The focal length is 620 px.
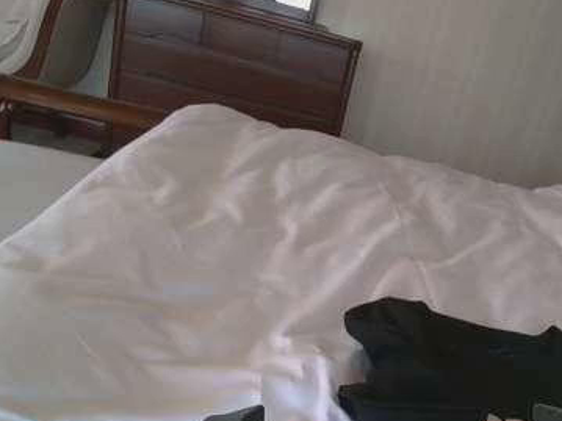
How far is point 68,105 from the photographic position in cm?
169.6

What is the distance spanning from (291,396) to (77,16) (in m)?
2.858

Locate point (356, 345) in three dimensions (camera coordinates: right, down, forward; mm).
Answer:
(70, 125, 562)

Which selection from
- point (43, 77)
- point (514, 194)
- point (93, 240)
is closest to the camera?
point (93, 240)

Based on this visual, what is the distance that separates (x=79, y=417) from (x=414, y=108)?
3.442 m

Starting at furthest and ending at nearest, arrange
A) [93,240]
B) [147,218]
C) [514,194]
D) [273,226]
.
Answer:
1. [514,194]
2. [273,226]
3. [147,218]
4. [93,240]

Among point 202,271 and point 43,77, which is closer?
point 202,271

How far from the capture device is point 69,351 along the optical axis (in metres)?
0.463

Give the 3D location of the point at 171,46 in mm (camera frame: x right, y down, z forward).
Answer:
(-503, -765, 3104)

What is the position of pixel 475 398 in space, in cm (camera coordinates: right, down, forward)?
(17.4, 16.9, 52.7)

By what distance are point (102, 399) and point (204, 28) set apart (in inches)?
111.52

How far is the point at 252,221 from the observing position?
0.874m

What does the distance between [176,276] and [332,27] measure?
308.9cm

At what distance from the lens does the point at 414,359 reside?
511mm

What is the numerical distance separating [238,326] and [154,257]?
131mm

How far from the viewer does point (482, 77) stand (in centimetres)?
358.5

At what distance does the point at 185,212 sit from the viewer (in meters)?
0.834

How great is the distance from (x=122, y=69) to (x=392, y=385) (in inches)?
114.10

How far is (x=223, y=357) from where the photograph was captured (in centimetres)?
53.6

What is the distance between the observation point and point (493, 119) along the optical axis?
143.61 inches

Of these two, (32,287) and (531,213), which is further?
(531,213)

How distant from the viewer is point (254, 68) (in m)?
3.124

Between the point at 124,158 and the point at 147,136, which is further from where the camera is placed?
the point at 147,136
